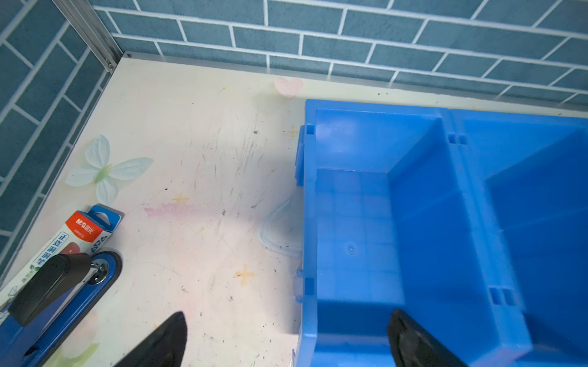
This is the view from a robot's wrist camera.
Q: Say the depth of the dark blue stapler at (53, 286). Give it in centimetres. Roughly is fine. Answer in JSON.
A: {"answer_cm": 20}
